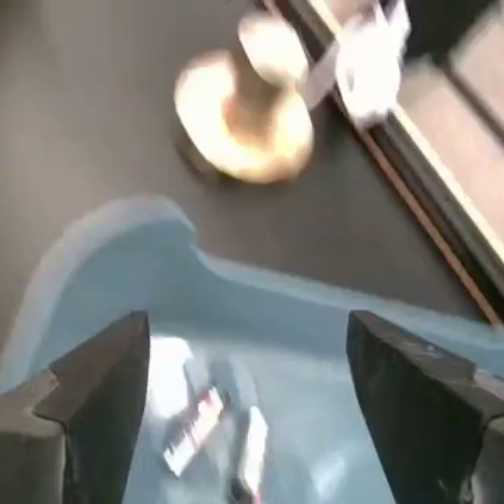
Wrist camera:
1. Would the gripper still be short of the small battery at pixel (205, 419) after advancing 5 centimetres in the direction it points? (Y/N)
Y
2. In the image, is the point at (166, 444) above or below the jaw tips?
below
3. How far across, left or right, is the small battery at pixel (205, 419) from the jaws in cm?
left 0.7 centimetres
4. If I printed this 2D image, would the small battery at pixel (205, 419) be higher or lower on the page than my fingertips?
lower
